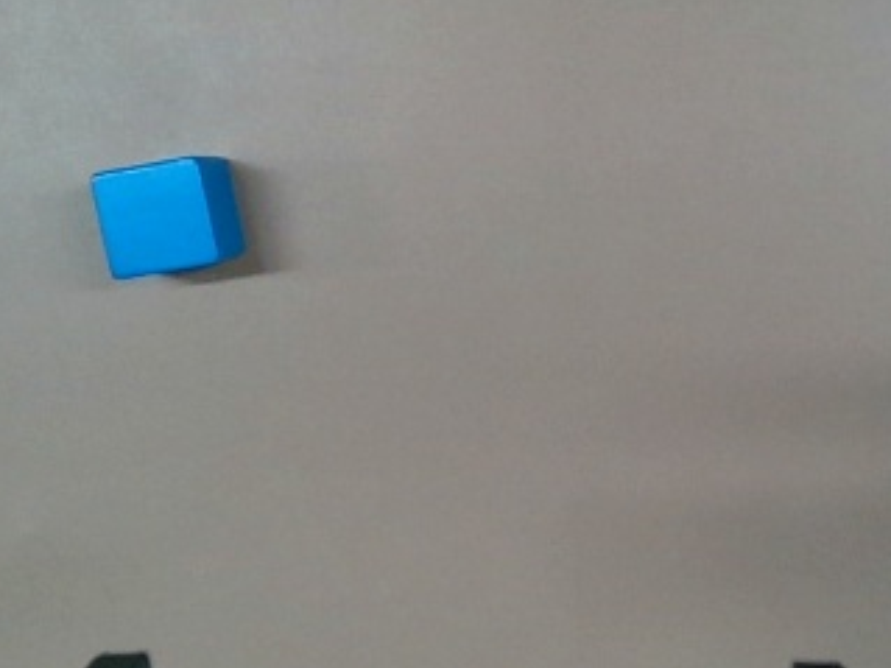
How far does the camera sit from the bright blue matte cube seen at (166, 213)? Spell it out. Answer: forty-eight centimetres
Does the bright blue matte cube seen at (166, 213) stretch wider than 10 centimetres? Reply YES or NO. Answer: NO
